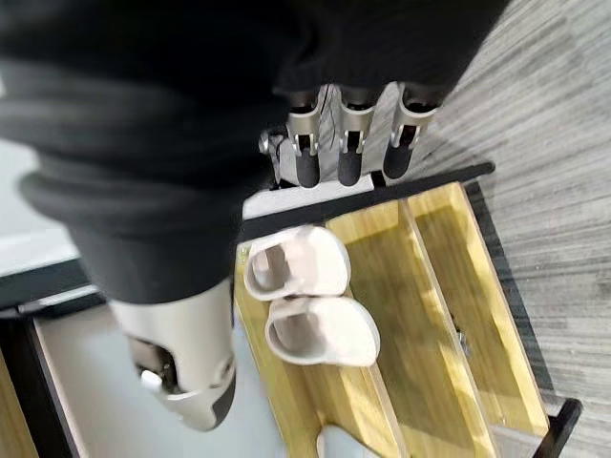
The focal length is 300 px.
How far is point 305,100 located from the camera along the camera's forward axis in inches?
4.19

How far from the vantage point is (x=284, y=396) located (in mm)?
545

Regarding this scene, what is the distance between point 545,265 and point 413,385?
34.7 cm

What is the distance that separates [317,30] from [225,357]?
70 mm

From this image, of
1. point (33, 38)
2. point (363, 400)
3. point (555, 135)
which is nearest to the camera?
point (33, 38)

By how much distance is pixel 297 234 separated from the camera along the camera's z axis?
0.398m

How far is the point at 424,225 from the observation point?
0.644 meters

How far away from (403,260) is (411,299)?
70mm

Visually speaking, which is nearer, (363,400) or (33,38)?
(33,38)

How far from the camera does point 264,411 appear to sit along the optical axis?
53.3 cm

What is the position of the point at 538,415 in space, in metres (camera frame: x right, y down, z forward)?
(0.476, 0.335, 0.568)

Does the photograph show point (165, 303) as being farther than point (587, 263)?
No

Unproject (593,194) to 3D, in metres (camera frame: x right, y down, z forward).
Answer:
(0.509, -0.081, 0.498)

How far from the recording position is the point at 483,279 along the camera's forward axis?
0.585 m

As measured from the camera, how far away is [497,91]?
57.0 cm

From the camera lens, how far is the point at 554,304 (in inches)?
23.01

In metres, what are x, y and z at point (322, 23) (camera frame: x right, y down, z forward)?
(0.005, -0.035, 0.048)

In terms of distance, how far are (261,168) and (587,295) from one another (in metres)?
0.734

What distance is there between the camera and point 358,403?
17.11 inches

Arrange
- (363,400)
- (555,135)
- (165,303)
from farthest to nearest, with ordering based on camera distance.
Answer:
1. (555,135)
2. (363,400)
3. (165,303)

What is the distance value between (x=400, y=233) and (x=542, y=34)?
41.4 centimetres

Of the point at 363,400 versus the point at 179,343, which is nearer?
the point at 179,343

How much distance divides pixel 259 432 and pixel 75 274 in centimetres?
42.7
